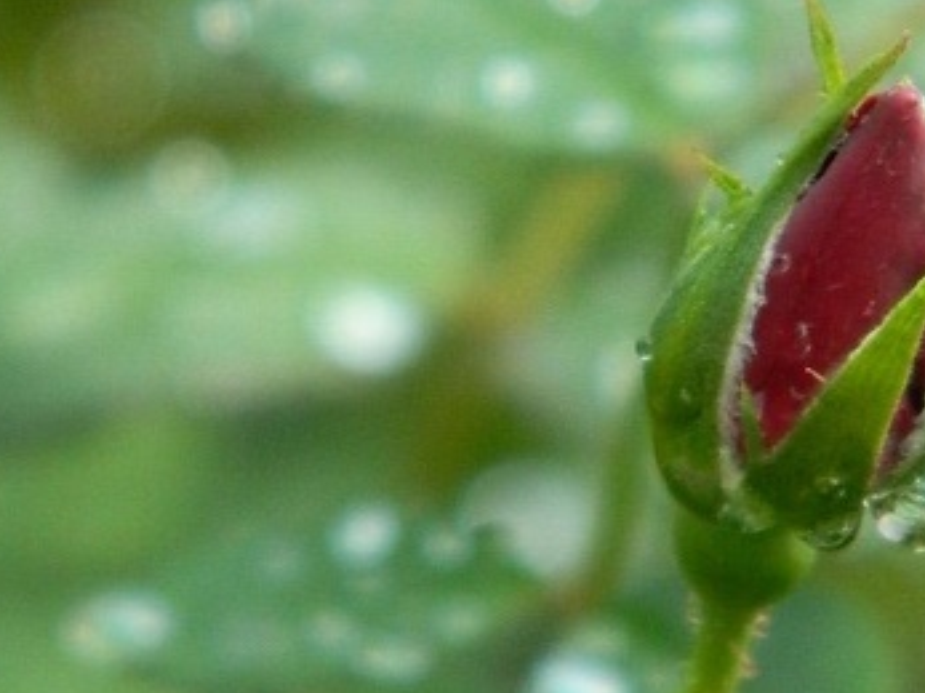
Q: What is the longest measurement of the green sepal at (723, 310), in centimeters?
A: 1.9 cm.
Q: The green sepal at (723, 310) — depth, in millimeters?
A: 127 mm.
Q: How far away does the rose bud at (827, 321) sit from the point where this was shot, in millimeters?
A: 127 mm.
